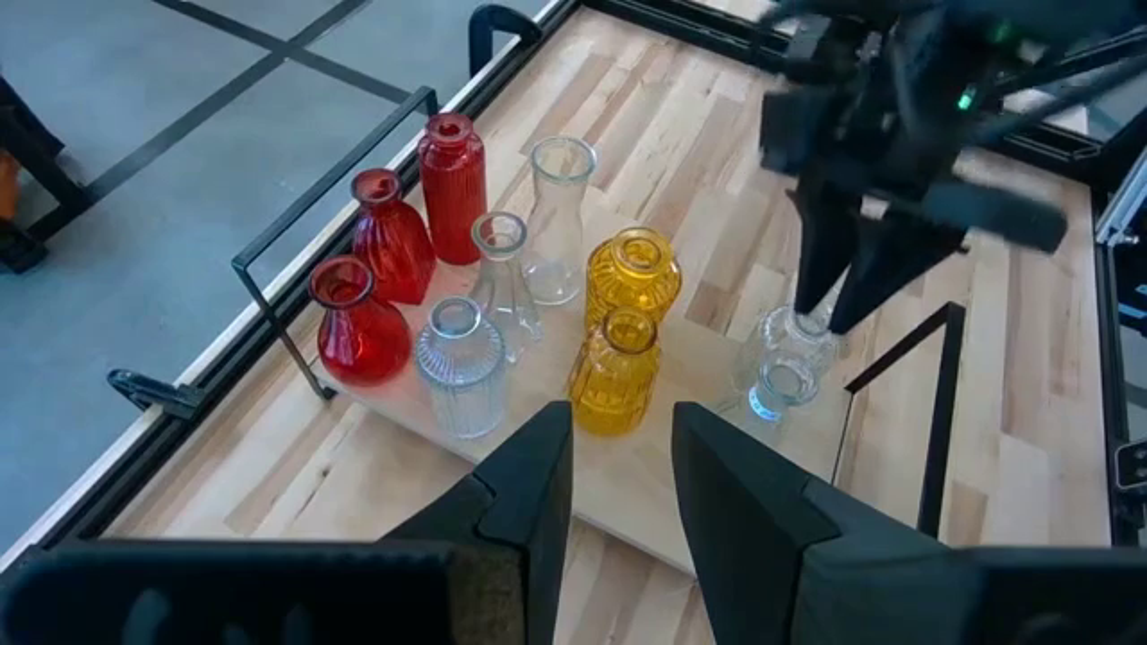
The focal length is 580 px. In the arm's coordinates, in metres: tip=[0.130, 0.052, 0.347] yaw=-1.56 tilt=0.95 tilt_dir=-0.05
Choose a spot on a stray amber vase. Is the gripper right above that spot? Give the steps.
Stray amber vase: pixel (619, 357)
Going straight down, the gripper lands at: (550, 641)
Gap right in the image: about 0.034 m
Gap up in the image: about 0.149 m
Image right, in the arm's axes = (cos(yaw), sin(yaw)) = (cos(-1.56), sin(-1.56)) = (0.011, -1.000)
Image up, in the arm's axes = (-sin(yaw), cos(yaw)) = (1.000, 0.011)
Move = gap right * image right + gap up * image up = 0.034 * (0.011, -1.000) + 0.149 * (1.000, 0.011) = (0.149, -0.032) m
Target = tip + move = (0.130, 0.052) + (0.149, -0.032) = (0.279, 0.020) m
Distance to move = sqrt(0.149^2 + (-0.032)^2) = 0.152 m
Lined up (within 0.02 m)? 0.152 >= 0.02, so no
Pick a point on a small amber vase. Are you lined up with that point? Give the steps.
Small amber vase: pixel (635, 271)
Going straight down, the gripper lands at: (550, 641)
Gap right in the image: about 0.047 m
Gap up in the image: about 0.220 m
Image right, in the arm's axes = (cos(yaw), sin(yaw)) = (cos(-1.56), sin(-1.56)) = (0.011, -1.000)
Image up, in the arm's axes = (-sin(yaw), cos(yaw)) = (1.000, 0.011)
Move = gap right * image right + gap up * image up = 0.047 * (0.011, -1.000) + 0.220 * (1.000, 0.011) = (0.221, -0.045) m
Target = tip + move = (0.130, 0.052) + (0.221, -0.045) = (0.351, 0.007) m
Distance to move = sqrt(0.221^2 + (-0.045)^2) = 0.226 m
Lined up (within 0.02 m)? 0.226 >= 0.02, so no
